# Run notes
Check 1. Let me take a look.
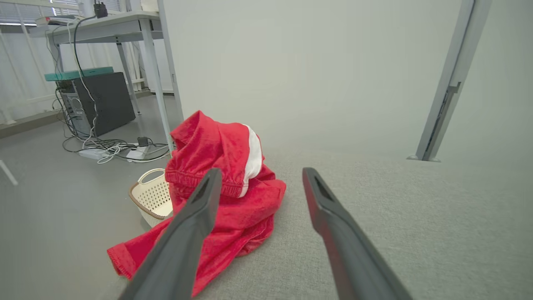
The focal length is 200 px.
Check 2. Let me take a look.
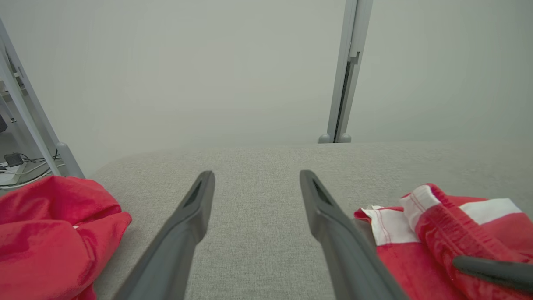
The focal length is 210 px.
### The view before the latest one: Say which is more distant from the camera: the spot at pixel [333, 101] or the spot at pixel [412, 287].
The spot at pixel [333, 101]

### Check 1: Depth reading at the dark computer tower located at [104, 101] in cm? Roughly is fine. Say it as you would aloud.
One hundred sixty-eight centimetres

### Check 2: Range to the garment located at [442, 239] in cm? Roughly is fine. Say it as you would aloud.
Seventeen centimetres

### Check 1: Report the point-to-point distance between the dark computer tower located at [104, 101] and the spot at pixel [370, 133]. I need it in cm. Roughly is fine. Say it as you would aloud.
Two hundred two centimetres

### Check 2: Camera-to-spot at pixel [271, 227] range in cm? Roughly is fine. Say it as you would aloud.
Twenty-four centimetres

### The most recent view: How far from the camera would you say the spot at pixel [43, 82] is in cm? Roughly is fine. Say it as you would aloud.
Sixty-five centimetres

